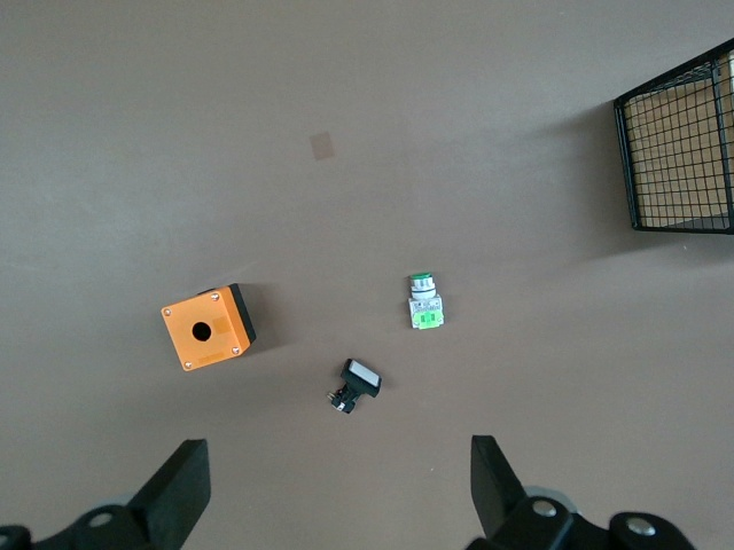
From where this photo was taken, how far away is the small black-and-white switch in metres? Number only. -> 0.535
Calculate the distance from the point at x=571, y=69 to the green-capped button located at x=423, y=301. Use metres. Number only. -> 0.319
What depth would a depth sensor at the camera report for the point at x=680, y=160 in metres? Number only. -> 0.507
